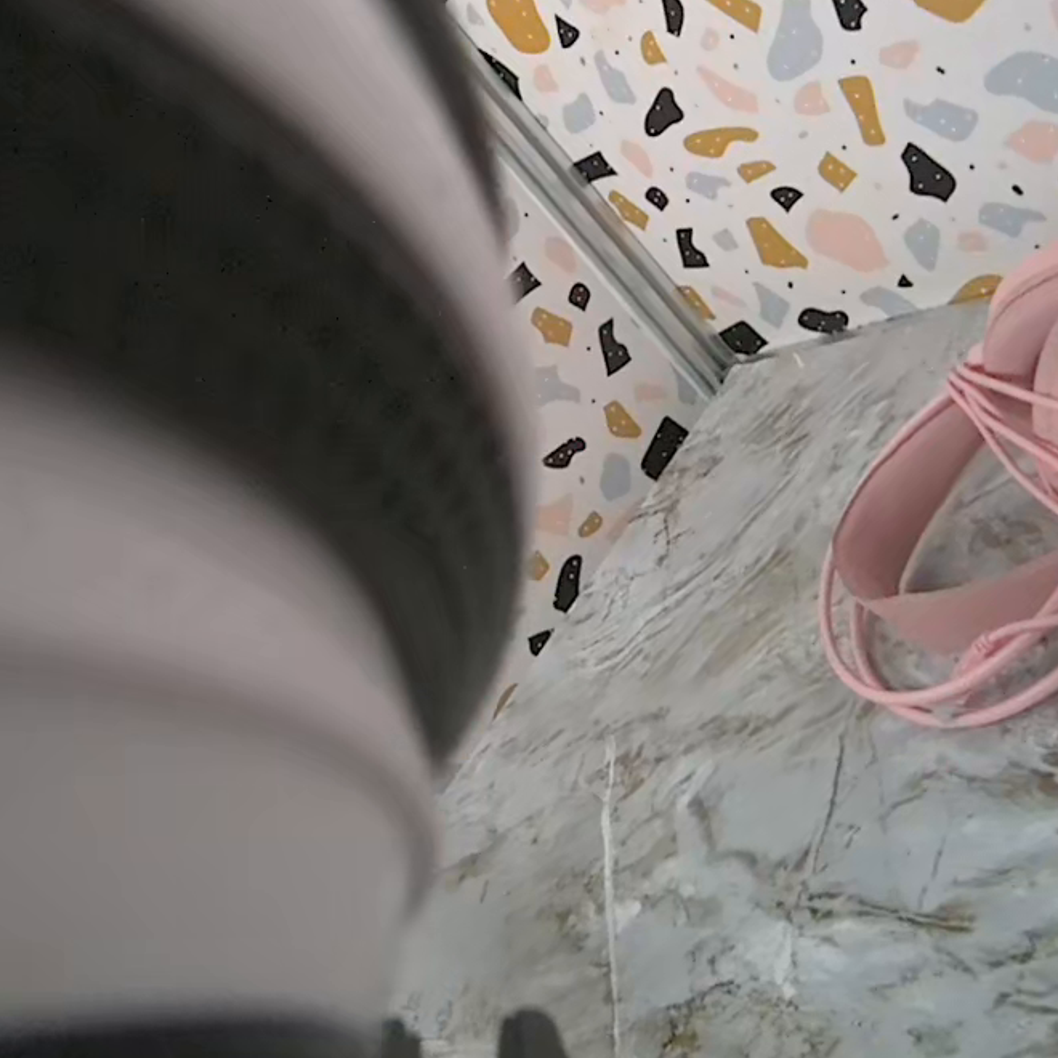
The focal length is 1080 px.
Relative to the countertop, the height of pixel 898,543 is 0.7 inches.
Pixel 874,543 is 1.2 inches above the countertop.
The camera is 13.3 inches above the countertop.
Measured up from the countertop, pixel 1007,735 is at 0.0 inches.
